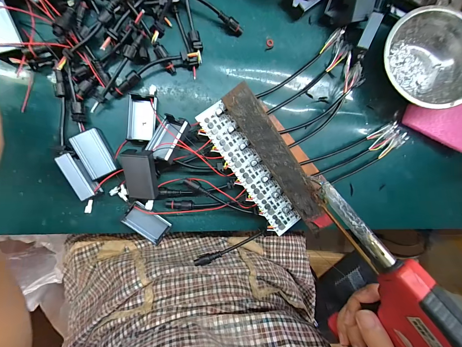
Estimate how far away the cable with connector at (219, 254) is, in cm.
26.8
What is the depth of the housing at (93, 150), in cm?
24.2
